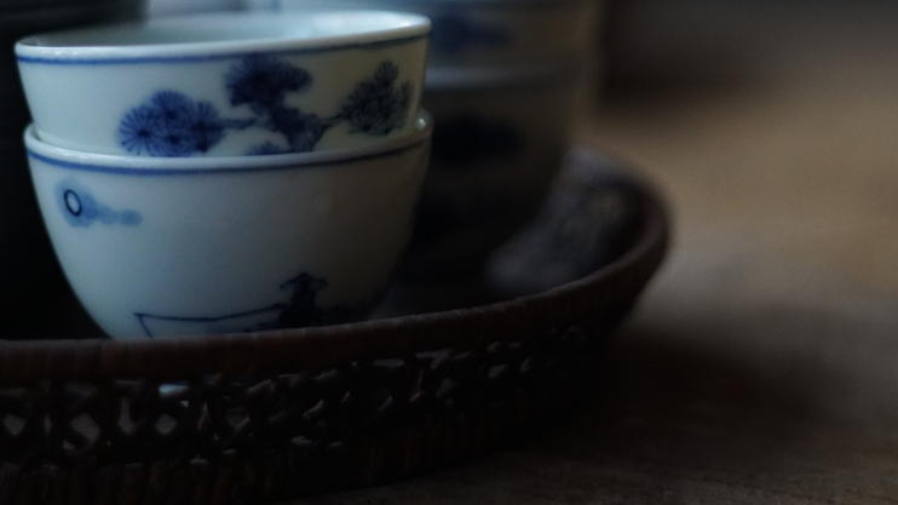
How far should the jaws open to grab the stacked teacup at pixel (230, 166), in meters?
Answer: About 0.066 meters.
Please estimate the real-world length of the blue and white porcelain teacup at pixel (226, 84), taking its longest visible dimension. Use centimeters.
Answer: I'd say 6.6 centimeters.
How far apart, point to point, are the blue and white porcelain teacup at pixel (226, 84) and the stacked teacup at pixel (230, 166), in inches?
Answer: Estimated: 0.5 inches.
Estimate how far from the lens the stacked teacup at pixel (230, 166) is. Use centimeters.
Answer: The depth is 40.0 centimeters.
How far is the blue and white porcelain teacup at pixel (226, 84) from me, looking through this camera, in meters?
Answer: The camera is 0.399 meters from the blue and white porcelain teacup at pixel (226, 84).
